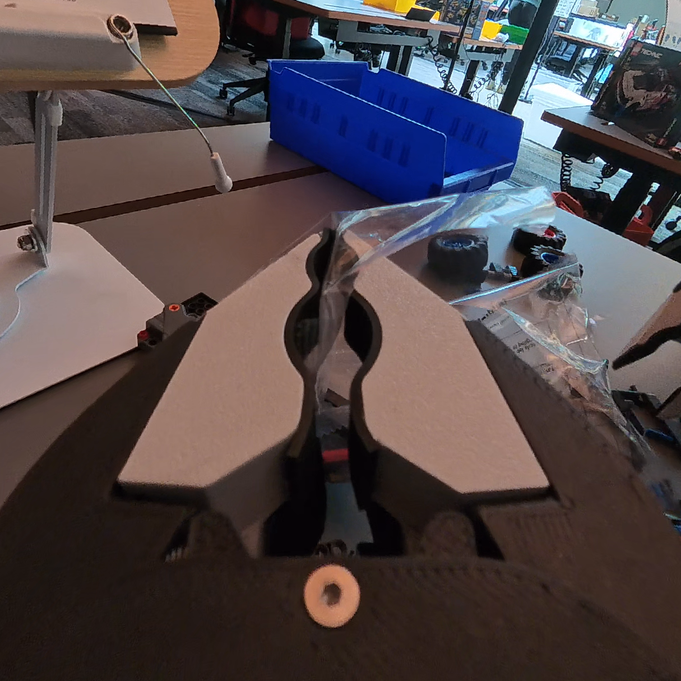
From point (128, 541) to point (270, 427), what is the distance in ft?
0.08

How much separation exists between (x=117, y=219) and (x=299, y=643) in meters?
0.41

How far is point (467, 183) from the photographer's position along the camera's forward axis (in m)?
0.51

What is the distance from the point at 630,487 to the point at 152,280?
33.6 cm

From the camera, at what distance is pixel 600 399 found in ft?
1.10

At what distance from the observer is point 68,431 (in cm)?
7.4

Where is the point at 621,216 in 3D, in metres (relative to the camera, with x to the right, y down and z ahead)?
(0.969, -0.439, 1.523)

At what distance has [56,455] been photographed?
71 millimetres

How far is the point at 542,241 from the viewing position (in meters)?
0.49

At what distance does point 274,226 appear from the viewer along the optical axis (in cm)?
43.8

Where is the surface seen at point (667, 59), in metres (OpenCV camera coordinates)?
(1.056, -0.912, 1.357)

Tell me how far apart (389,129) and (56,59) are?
36.4 cm

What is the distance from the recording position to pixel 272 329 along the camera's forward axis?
0.09 metres

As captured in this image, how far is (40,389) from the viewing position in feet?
0.82

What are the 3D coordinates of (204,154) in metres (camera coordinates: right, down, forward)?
(-0.169, -0.233, 0.529)

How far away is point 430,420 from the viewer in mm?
76
